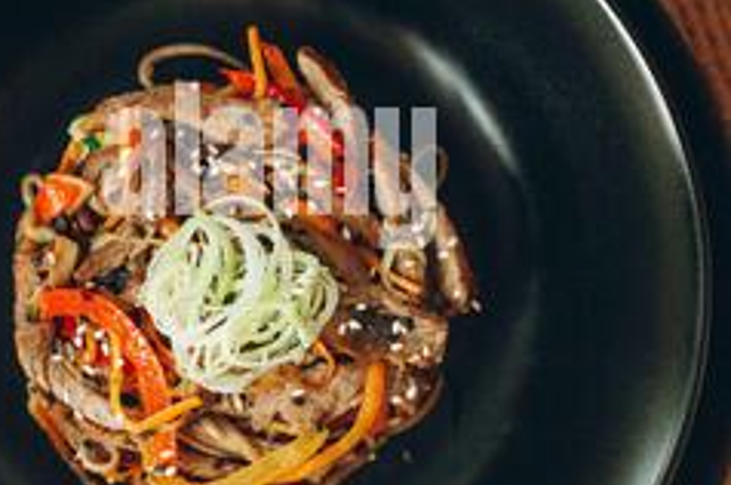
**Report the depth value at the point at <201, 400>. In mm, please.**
It's about 684 millimeters away.

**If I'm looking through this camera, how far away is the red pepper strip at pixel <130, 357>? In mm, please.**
686 millimeters.

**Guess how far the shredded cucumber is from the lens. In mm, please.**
It's roughly 667 millimeters from the lens.

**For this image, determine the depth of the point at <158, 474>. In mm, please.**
Depth: 683 millimeters.

